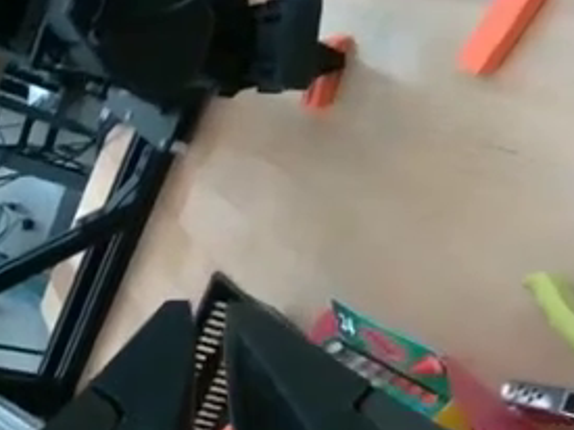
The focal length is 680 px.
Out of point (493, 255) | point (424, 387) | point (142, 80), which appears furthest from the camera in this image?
point (493, 255)

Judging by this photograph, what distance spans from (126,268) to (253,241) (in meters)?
0.212

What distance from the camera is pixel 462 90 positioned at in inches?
16.38

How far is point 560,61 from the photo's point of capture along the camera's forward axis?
374mm

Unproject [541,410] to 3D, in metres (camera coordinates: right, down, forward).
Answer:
(0.103, 0.081, 0.308)

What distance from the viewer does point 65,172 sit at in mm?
1914

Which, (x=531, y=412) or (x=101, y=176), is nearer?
(x=531, y=412)

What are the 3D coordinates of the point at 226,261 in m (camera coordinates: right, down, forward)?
(-0.051, 0.038, 0.555)

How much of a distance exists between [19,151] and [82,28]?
170.0 cm

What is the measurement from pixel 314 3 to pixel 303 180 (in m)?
0.145

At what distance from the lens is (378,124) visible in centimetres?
46.1

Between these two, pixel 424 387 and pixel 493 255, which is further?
pixel 493 255

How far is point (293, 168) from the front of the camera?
0.519 m

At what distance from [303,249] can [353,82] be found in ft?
0.400

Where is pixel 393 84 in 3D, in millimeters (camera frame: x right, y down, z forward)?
(66, -85, 461)

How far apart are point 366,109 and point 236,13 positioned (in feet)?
0.362

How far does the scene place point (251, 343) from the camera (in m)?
0.090

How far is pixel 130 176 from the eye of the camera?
704 millimetres

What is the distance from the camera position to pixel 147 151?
2.201 ft

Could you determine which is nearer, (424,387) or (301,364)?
(301,364)

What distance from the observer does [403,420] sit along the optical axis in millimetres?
70

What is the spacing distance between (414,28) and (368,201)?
11.6cm

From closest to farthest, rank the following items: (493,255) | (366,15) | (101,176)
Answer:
1. (493,255)
2. (366,15)
3. (101,176)
